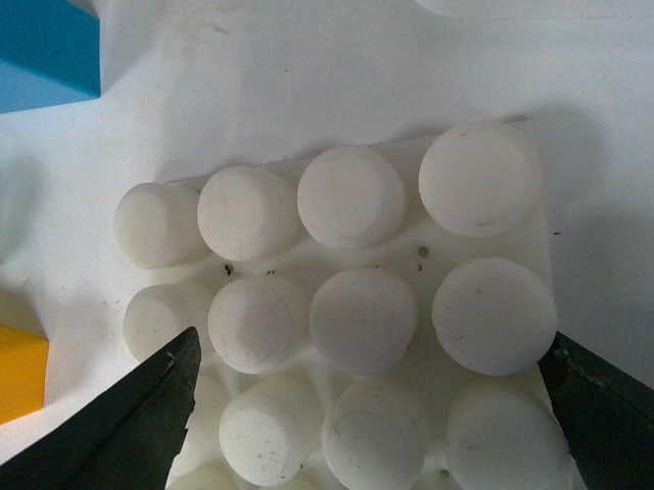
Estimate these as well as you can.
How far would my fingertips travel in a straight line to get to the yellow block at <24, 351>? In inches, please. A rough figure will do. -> ~6 in
